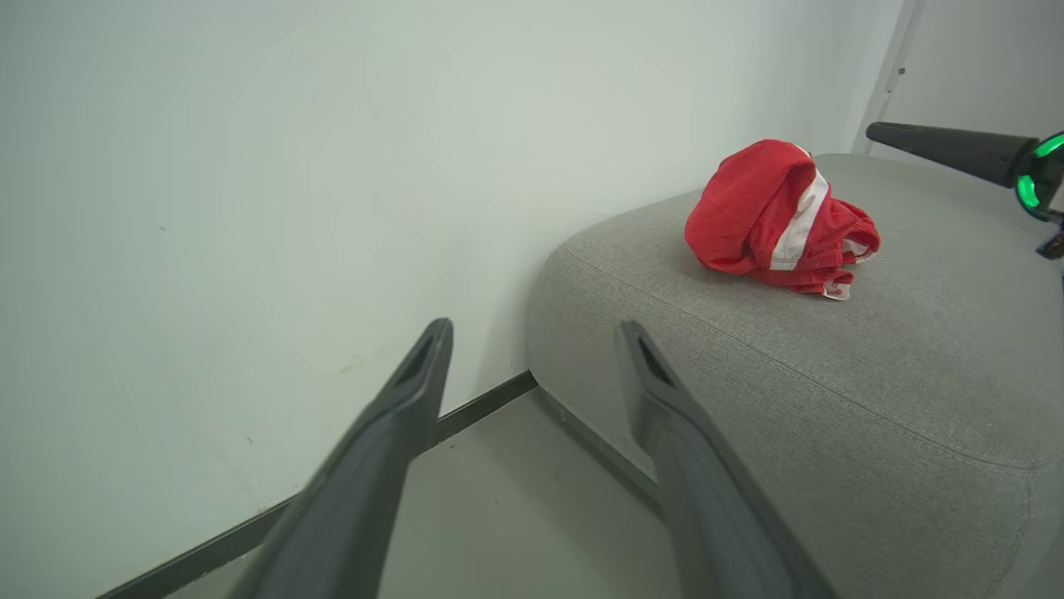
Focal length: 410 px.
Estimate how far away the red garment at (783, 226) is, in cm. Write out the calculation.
Actual span ≈ 14.8 cm
Endpoints: (711, 180), (842, 264)
Apparent span = √((842 − 711)² + (264 − 180)²) = 156 px
Distance = focal length × actual span / apparent span = 410 × 14.8 / 156 = 38.9 cm
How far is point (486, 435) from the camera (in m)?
0.658
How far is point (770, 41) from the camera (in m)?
0.775
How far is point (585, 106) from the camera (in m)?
0.555
